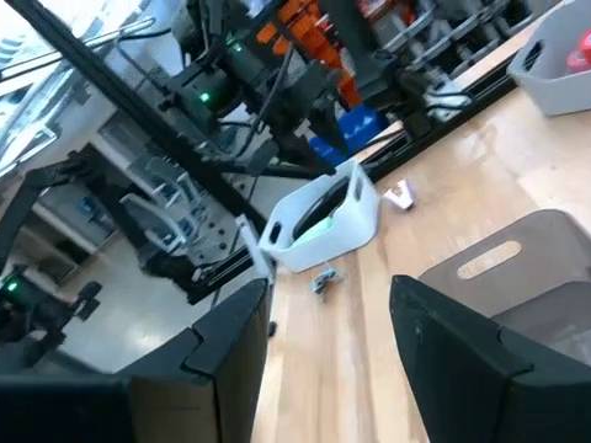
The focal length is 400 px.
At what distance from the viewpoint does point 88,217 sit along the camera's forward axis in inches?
186.98

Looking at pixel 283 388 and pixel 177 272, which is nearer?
pixel 283 388

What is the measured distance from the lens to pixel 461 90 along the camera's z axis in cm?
71.4

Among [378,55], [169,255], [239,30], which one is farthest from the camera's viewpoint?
[169,255]

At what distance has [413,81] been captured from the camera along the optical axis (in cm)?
64.3

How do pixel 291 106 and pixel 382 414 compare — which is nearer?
pixel 382 414

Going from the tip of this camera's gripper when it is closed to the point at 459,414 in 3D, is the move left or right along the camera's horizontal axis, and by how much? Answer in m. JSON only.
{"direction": "right", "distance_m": 0.021}

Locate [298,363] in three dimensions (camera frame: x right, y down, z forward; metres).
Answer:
(0.004, 0.192, 0.534)

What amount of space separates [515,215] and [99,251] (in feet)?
16.966

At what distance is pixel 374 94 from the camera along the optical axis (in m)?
0.651

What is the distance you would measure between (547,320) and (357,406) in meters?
0.202

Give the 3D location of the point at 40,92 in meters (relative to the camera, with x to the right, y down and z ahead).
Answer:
(-2.932, -1.476, 4.489)

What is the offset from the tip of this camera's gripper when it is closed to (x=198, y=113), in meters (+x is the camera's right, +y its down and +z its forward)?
(-0.124, -0.147, 0.360)

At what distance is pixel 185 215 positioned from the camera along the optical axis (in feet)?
12.454

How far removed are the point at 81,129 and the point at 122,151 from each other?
54.2cm

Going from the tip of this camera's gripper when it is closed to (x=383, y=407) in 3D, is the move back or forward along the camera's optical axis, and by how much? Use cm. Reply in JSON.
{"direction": "forward", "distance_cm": 28.5}

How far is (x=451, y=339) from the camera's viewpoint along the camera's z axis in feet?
0.240

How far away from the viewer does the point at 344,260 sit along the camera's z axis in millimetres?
634

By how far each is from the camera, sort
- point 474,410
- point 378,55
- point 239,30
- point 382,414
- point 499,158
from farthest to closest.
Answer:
point 378,55 > point 499,158 > point 239,30 > point 382,414 > point 474,410

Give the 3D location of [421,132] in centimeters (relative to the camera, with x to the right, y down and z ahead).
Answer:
(21.9, -15.5, 69.5)

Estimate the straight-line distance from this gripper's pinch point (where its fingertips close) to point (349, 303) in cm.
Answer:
45.5

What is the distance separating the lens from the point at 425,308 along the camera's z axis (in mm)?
84

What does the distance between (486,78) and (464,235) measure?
1.162 feet

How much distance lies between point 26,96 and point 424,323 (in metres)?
5.505

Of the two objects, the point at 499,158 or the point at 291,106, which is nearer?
the point at 291,106

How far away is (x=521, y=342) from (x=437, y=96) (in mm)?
730

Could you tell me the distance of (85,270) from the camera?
15.989 ft
